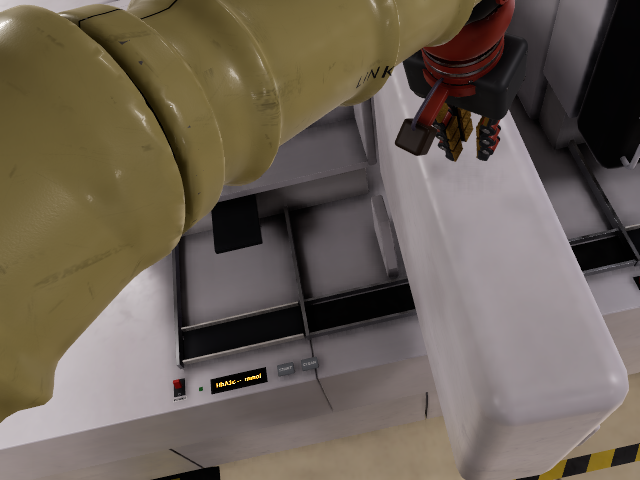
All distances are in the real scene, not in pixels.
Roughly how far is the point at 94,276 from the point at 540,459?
0.70 metres

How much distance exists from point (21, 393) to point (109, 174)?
6.2 cm

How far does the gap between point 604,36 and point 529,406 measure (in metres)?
0.77

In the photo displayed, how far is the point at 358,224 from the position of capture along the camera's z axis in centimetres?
131.6

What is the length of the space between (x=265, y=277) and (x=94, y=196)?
1.13 meters

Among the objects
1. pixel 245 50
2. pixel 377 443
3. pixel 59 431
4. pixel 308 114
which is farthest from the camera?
pixel 377 443

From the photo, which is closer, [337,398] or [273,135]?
[273,135]

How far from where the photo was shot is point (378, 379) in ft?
3.96

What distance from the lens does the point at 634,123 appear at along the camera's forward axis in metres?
0.99

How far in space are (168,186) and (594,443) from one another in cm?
197.0

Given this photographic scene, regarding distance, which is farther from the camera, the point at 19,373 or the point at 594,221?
the point at 594,221

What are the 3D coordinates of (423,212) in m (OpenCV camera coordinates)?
(0.123, -0.033, 0.673)

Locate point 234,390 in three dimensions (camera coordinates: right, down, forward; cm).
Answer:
(-17.4, 30.6, 115.0)

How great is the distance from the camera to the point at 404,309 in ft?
3.88

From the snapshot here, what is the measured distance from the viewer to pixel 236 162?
0.20 m

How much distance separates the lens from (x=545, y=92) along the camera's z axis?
1.32 m

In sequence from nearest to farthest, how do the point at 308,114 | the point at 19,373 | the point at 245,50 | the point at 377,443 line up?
the point at 19,373 → the point at 245,50 → the point at 308,114 → the point at 377,443

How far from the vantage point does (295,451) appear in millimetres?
1905

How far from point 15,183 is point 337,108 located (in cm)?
111.5

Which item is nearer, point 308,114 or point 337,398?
point 308,114

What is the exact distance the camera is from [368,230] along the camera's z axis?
4.275 ft

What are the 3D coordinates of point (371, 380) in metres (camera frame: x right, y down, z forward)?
(0.110, 0.299, 1.203)

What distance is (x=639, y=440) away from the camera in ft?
5.80
